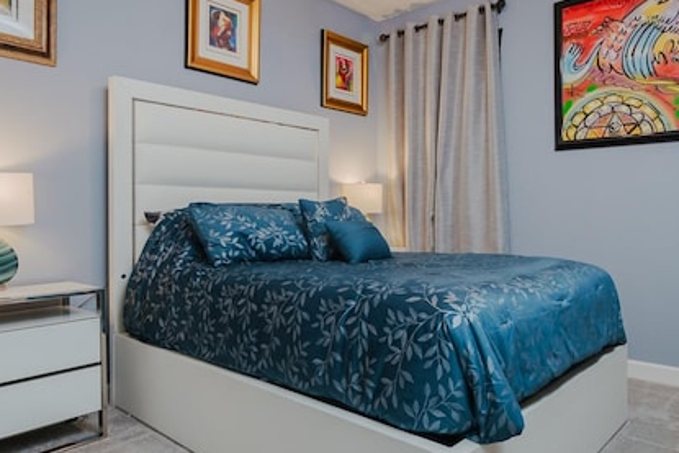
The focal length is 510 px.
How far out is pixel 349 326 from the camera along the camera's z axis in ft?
5.10

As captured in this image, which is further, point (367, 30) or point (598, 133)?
point (367, 30)

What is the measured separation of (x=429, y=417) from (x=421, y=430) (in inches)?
1.9

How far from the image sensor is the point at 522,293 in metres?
1.70

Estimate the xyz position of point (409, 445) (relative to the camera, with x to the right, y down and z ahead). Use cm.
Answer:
(18, 57, 138)

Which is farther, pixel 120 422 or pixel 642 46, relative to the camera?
pixel 642 46

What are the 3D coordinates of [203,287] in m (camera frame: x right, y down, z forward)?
(-0.55, 0.24, 2.10)

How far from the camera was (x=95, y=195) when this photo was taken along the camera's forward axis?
8.60 feet

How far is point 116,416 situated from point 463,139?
110 inches

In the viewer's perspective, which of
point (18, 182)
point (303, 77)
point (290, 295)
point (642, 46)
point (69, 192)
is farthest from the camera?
point (303, 77)

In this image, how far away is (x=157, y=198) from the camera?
2.74m

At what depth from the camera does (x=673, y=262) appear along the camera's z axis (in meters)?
2.98

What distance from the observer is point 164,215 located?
8.64ft

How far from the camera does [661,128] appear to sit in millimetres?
2957

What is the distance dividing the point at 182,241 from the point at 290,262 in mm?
526

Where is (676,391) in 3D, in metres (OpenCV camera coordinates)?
(1.85, 0.90, 2.89)

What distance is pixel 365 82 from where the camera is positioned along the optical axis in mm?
4249

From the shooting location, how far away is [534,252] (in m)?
3.50

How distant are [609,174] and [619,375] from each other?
4.55 feet

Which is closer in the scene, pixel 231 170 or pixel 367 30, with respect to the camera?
pixel 231 170

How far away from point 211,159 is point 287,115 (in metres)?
0.70

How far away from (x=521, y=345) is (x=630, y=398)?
1.66 m

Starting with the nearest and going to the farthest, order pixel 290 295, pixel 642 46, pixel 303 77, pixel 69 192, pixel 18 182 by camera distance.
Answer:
pixel 290 295 < pixel 18 182 < pixel 69 192 < pixel 642 46 < pixel 303 77
